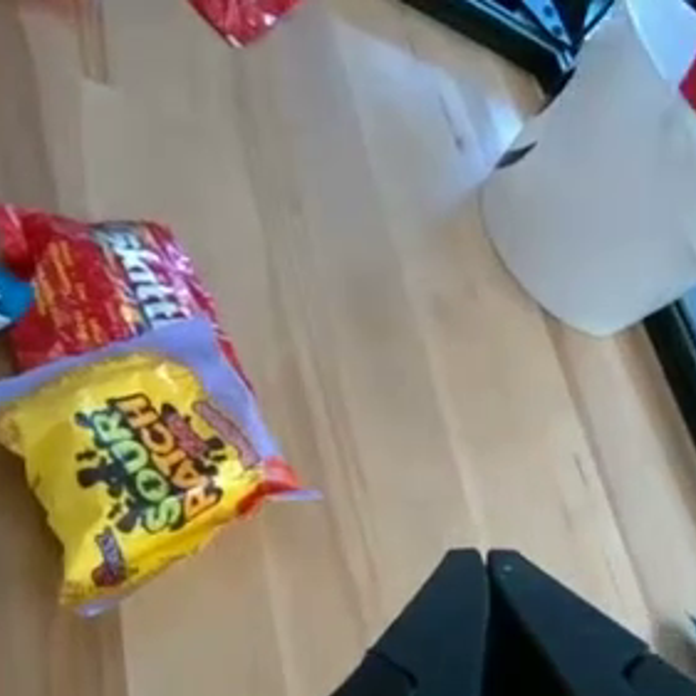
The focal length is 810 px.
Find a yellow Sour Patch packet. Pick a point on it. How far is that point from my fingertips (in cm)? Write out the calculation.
Where the fingertips would meet: at (495, 584), depth ≈ 10.9 cm
Yellow Sour Patch packet: at (130, 422), depth ≈ 20.3 cm
Forward = object depth - fingertip depth = 20.3 - 10.9 = 9.4 cm
Right of the fingertips ≈ -8.3 cm
Down from the fingertips ≈ -2.5 cm
Distance = √(forward² + right² + down²) = √(9.4² + (-8.3)² + (-2.5)²) = 12.8 cm
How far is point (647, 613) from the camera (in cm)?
34.0
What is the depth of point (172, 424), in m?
0.213
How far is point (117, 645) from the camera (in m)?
0.199
